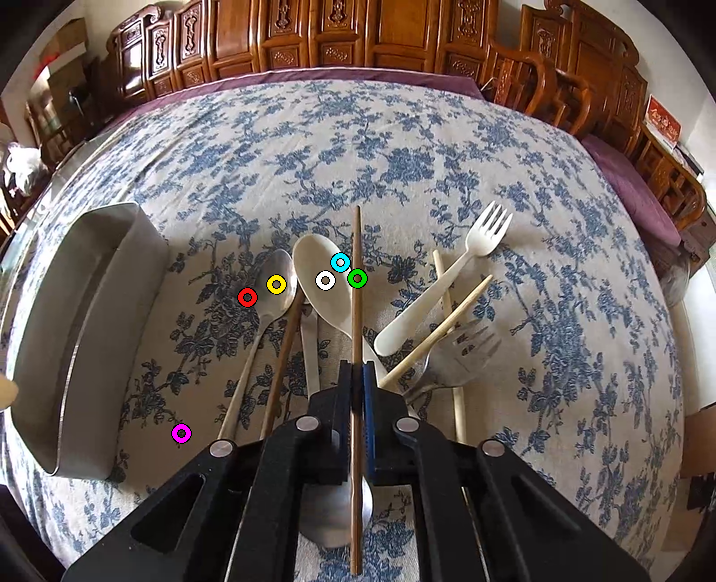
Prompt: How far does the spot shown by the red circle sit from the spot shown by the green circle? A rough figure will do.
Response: 8 centimeters

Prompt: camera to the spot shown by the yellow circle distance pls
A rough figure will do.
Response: 18 centimeters

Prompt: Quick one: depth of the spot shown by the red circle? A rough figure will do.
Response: 17 centimeters

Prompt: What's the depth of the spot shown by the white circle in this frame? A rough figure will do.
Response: 17 centimeters

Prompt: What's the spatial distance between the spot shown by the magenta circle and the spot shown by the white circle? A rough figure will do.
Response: 13 centimeters

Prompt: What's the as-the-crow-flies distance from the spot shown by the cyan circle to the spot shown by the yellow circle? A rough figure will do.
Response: 5 centimeters

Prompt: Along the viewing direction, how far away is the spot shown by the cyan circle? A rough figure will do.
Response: 17 centimeters

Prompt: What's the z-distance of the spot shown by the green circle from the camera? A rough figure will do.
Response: 16 centimeters

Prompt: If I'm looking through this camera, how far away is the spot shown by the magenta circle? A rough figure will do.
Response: 13 centimeters

